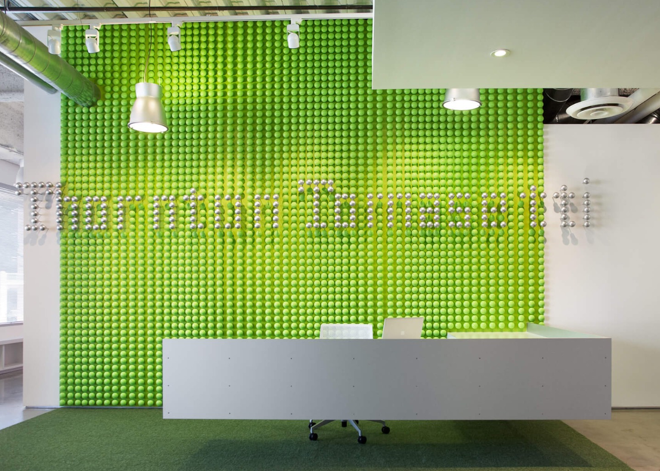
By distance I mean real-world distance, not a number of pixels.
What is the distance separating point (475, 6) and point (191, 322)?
15.1 ft

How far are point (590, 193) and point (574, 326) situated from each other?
158 cm

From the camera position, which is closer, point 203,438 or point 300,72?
point 203,438

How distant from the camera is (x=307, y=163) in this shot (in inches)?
243

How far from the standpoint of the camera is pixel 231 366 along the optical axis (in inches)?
166

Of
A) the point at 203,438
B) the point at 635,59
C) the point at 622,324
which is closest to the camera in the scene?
the point at 635,59

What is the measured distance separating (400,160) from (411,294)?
1.59 metres

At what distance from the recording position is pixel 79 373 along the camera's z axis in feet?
20.3

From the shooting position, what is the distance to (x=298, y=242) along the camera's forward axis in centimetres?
609

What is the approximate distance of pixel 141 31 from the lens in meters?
6.43

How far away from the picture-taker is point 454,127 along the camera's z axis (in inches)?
242

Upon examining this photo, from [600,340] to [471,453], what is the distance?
143 cm

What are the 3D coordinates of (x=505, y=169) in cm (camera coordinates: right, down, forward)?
(207, -78, 605)

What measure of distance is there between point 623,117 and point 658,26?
378cm

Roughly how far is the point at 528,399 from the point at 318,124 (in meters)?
3.82

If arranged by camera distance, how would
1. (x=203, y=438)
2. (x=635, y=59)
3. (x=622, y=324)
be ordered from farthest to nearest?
(x=622, y=324) > (x=203, y=438) > (x=635, y=59)

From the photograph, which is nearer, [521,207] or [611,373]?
[611,373]

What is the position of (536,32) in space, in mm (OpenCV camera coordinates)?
(1375, -1352, 3439)

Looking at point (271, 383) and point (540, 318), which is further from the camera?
point (540, 318)

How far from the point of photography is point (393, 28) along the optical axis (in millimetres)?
3403

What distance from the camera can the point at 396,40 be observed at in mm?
3573

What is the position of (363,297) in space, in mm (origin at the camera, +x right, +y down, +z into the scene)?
(393, 729, 5997)

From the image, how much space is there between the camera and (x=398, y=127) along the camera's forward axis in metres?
6.17
